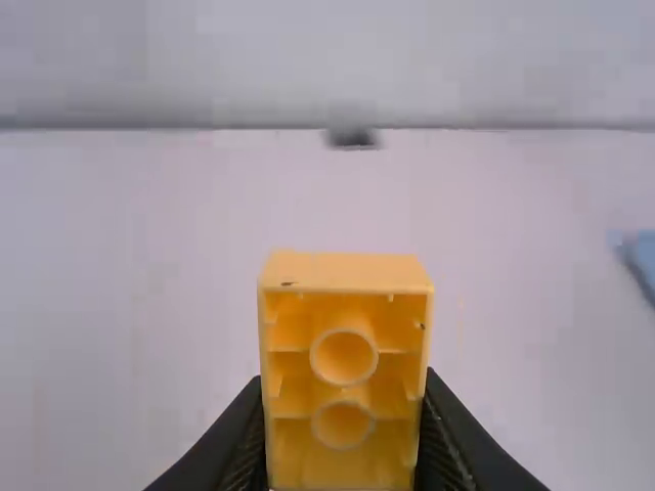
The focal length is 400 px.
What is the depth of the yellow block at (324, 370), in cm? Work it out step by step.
Physical span ≈ 3.3 cm
Edge pixels: (261, 370), (426, 370)
Span in the image = 426 - 261 = 165 px
Depth = focal length · physical span / span in the image = 400 · 3.3 / 165 = 8.0 cm
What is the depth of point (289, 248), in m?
0.376
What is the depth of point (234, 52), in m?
0.361
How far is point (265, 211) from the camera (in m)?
0.384
